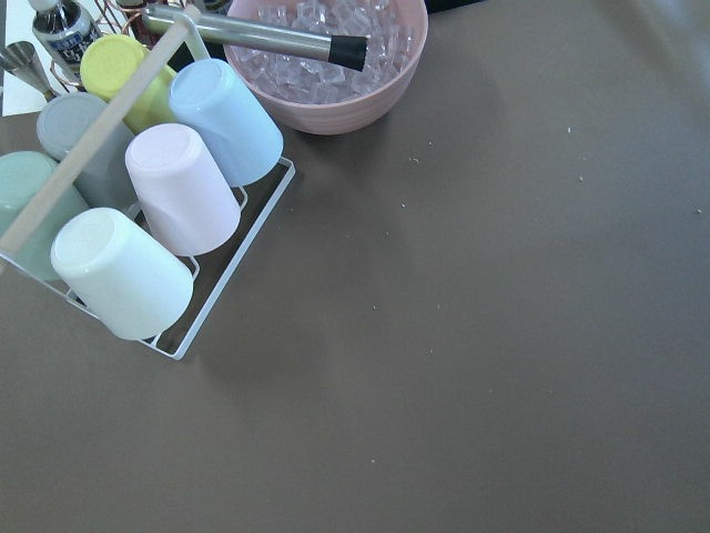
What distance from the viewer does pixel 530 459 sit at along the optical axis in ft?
1.39

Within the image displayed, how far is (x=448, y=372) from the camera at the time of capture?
45.7 cm

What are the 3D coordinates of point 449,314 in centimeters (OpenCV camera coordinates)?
(8.7, 4.2, 47.9)

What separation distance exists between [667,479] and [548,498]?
0.313 feet

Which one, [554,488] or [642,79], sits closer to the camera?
[554,488]

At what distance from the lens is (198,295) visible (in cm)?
50.6

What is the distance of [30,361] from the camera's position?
494 millimetres

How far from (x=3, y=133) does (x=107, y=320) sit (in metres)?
0.40

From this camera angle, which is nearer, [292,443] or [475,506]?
[475,506]

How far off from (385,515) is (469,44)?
1.692 ft

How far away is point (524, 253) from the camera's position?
49.7 centimetres

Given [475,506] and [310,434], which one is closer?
[475,506]

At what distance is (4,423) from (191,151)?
1.076 ft

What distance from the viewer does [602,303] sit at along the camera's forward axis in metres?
0.47

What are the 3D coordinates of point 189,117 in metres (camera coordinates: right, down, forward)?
(-0.119, -0.109, 0.369)

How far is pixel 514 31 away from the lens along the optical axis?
0.61 meters

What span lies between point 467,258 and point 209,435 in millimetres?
288

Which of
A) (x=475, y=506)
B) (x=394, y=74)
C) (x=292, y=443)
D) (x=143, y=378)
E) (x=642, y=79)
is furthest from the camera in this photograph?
(x=642, y=79)

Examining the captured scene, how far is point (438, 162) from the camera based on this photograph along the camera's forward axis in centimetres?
54.8

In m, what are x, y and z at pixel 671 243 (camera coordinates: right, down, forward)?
(0.300, -0.025, 0.489)

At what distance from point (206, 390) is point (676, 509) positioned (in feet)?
1.31

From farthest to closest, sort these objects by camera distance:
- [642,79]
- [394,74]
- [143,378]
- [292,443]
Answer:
[642,79] > [394,74] > [143,378] > [292,443]

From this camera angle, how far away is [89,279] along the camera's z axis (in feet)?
1.07
